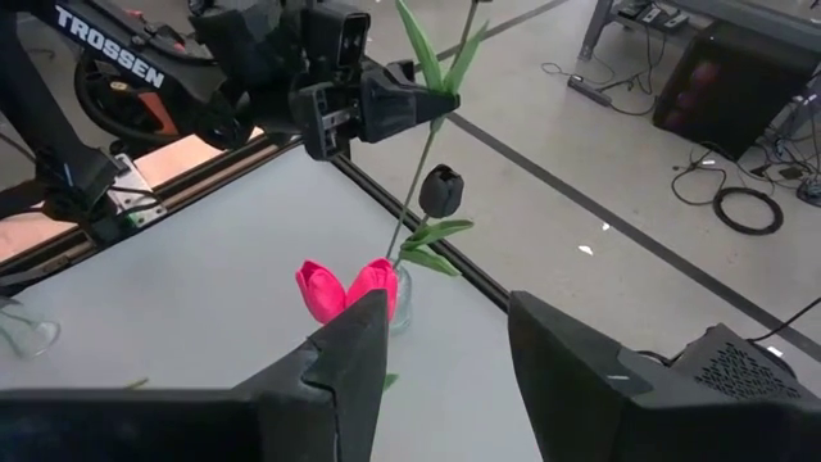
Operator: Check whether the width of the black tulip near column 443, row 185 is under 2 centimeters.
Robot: No
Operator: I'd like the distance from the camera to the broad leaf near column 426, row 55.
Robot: Roughly 33.9 centimeters
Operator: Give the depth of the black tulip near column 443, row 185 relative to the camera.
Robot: Roughly 31.3 centimeters
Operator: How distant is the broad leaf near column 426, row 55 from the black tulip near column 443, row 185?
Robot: Roughly 11.3 centimeters
